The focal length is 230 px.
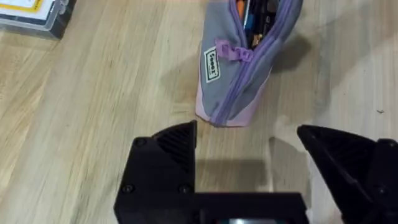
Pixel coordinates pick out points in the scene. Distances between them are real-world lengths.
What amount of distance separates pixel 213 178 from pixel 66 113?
21.5cm

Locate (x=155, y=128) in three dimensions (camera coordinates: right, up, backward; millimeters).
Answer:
(-55, -19, -298)

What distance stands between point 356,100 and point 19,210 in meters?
0.448

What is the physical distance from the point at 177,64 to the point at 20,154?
237 millimetres

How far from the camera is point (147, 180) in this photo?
0.131 metres

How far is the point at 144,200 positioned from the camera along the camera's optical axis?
119 millimetres

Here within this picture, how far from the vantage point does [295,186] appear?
0.901ft

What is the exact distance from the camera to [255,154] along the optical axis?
11.25 inches

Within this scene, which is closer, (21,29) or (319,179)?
(319,179)

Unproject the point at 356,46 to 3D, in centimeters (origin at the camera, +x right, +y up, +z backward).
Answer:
(22.5, 9.6, -32.0)

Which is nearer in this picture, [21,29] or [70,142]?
[70,142]

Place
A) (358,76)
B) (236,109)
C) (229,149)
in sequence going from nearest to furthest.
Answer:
(236,109)
(229,149)
(358,76)

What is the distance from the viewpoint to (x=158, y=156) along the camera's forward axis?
14.9 centimetres

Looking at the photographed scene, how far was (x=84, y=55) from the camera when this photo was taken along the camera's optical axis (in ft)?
1.075

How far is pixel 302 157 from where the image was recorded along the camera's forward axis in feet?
0.928

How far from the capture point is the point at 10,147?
0.296m

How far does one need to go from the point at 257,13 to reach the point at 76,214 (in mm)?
343
